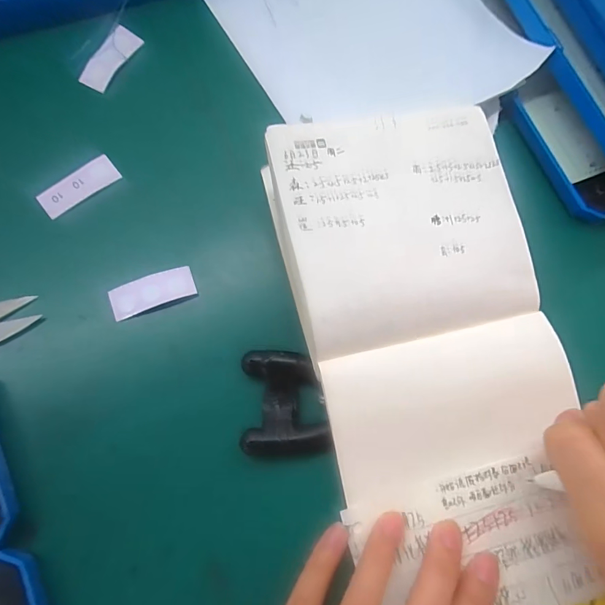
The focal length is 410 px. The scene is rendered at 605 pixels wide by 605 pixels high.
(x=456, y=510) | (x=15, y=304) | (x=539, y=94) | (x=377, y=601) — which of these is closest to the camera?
(x=377, y=601)

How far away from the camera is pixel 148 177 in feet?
0.80

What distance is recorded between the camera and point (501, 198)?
21.8cm

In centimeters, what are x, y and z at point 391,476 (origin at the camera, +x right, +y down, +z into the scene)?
(4.2, 8.2, 19.3)

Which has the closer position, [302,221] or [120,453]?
[302,221]

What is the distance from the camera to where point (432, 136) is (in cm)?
21.7

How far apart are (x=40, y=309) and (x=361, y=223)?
177 millimetres

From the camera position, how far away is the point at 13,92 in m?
0.25

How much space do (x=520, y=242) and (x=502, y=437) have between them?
101mm

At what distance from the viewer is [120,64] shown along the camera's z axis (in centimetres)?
26.1

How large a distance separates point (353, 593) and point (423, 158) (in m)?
0.20

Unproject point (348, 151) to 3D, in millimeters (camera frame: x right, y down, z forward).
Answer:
(23, -76, 206)

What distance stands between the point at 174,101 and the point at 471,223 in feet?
0.63

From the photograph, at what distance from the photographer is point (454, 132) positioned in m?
0.22

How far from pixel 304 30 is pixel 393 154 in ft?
0.42

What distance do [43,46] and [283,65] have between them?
151 millimetres

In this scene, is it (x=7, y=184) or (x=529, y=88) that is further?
(x=529, y=88)

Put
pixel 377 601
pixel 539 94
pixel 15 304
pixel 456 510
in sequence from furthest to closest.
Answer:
pixel 539 94 → pixel 15 304 → pixel 456 510 → pixel 377 601

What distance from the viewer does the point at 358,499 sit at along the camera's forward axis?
190 millimetres

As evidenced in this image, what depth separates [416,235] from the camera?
203 mm

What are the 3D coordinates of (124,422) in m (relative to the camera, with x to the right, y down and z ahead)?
(-0.100, 0.068, 0.230)

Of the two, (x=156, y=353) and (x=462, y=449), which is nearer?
(x=462, y=449)

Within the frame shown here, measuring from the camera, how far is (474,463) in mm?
197
